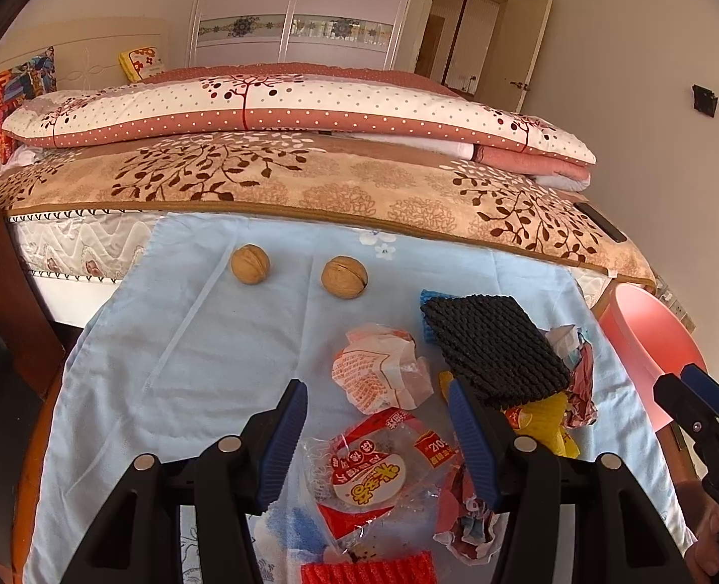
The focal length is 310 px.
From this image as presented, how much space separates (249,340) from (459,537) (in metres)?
0.189

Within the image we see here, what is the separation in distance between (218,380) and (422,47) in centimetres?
367.9

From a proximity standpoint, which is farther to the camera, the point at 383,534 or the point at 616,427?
the point at 616,427

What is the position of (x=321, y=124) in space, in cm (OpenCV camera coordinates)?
(-8.0, -33.8, 55.8)

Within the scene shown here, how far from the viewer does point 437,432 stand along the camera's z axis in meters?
0.186

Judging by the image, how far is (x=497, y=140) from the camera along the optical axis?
0.574 meters

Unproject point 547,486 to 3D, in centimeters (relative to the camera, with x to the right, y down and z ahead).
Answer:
(4.4, 4.5, 5.2)

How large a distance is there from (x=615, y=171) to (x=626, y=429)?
1.769 meters

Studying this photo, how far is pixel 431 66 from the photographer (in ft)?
8.847

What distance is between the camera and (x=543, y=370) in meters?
0.167

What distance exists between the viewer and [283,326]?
235 mm

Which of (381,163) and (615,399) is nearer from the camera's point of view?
(615,399)

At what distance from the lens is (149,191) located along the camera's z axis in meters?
0.380

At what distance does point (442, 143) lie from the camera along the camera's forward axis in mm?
600

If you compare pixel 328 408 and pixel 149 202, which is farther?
pixel 149 202

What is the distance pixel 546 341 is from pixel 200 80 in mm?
782

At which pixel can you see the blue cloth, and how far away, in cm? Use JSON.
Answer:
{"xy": [175, 355], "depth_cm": 19.3}

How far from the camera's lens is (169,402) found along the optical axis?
0.547 ft
